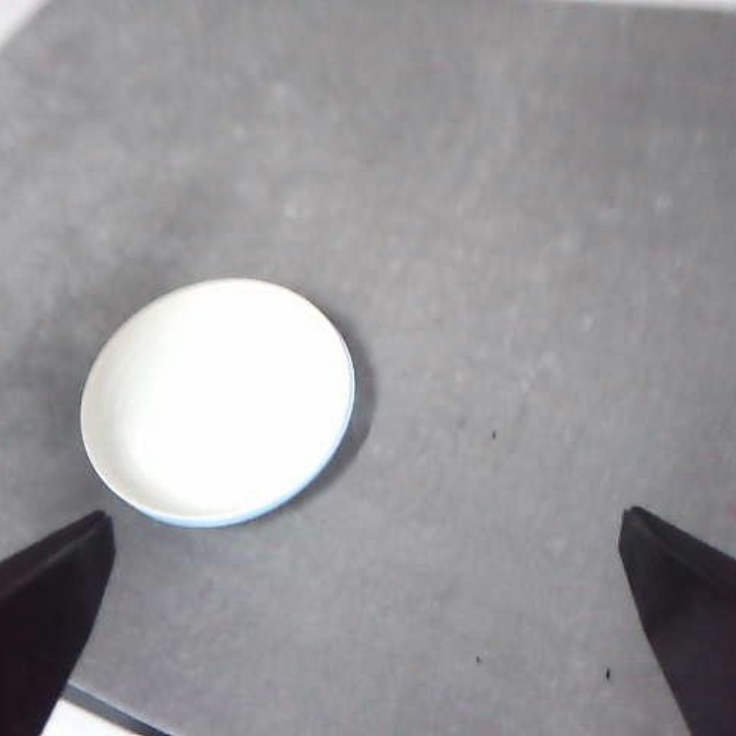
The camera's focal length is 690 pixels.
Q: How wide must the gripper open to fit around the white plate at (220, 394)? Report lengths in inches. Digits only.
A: 7.8
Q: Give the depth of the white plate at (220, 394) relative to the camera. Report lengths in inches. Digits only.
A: 21.2
